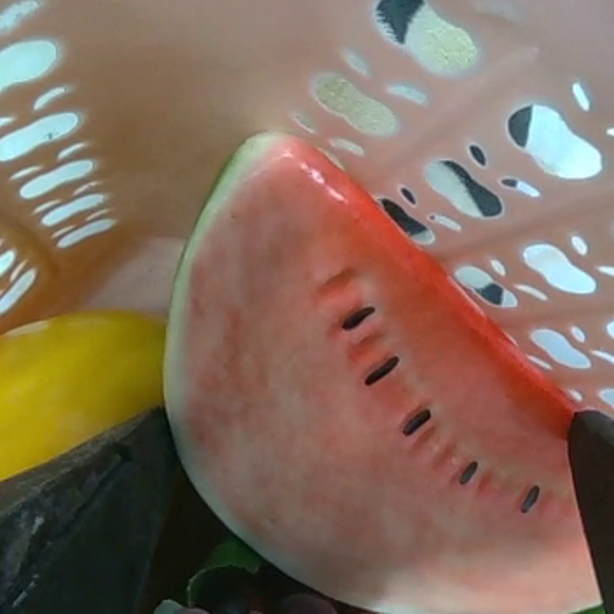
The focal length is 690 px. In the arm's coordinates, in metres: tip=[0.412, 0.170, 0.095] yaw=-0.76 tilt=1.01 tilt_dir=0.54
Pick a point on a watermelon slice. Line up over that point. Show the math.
Watermelon slice: pixel (365, 429)
Going straight down, the gripper lands at: (372, 419)
Offset right in the image ≈ -0.001 m
Offset up in the image ≈ -0.003 m
Image right, in the arm's axes = (cos(yaw), sin(yaw)) = (cos(-0.76), sin(-0.76)) = (0.725, -0.689)
Image up, in the arm's axes = (-sin(yaw), cos(yaw)) = (0.689, 0.725)
Move = offset right × image right + offset up × image up = -0.001 × (0.725, -0.689) + (-0.003) × (0.689, 0.725) = (-0.003, -0.001) m
Goal = tip + move = (0.412, 0.170) + (-0.003, -0.001) = (0.409, 0.169) m
Distance to move = √((-0.003)² + (-0.001)²) = 0.003 m
Lined up already (within 0.02 m)? 0.003 < 0.02, so yes
